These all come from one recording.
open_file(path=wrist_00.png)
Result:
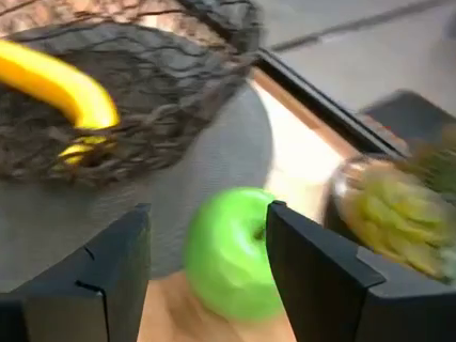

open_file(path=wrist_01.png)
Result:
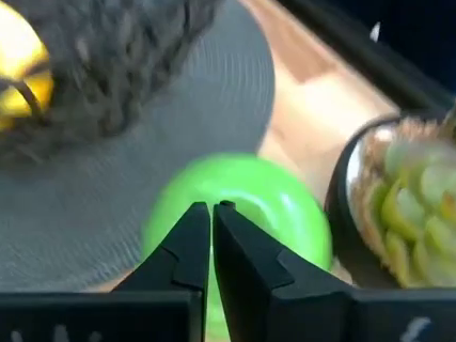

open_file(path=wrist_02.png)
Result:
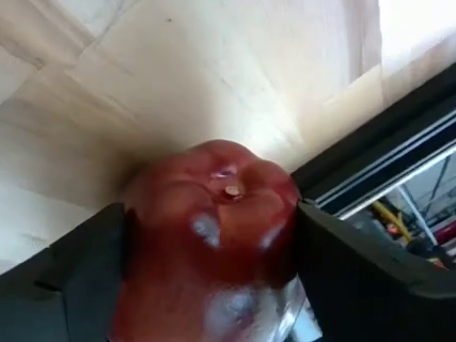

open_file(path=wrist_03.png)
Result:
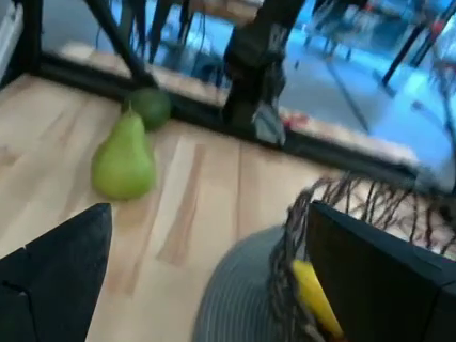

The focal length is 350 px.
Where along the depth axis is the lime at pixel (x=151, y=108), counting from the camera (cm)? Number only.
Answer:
48.9
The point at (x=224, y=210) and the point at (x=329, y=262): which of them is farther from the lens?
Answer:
point at (x=224, y=210)
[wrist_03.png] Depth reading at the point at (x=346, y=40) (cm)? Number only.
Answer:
423.6
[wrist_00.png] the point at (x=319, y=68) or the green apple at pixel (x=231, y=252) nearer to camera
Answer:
green apple at pixel (x=231, y=252)
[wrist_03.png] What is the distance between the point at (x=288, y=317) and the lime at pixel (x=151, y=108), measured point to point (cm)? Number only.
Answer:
34.5
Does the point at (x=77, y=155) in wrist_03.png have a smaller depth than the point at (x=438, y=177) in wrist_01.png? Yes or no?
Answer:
no
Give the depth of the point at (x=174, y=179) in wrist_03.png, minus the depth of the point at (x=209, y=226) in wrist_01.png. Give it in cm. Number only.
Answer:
36.9
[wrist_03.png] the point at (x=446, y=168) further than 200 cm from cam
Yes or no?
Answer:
yes
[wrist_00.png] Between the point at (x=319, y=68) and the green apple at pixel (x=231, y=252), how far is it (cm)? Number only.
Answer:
195.6
